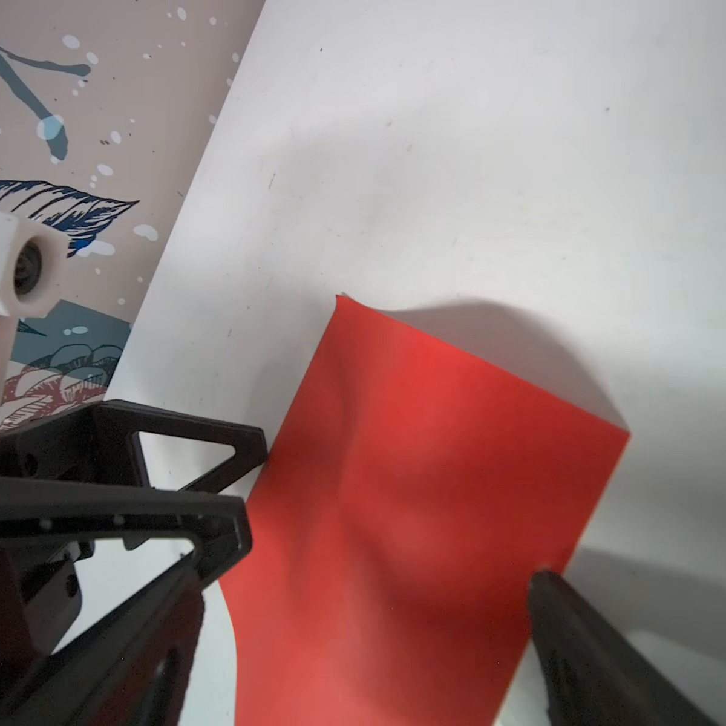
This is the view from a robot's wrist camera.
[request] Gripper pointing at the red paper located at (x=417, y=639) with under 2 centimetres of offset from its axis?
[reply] no
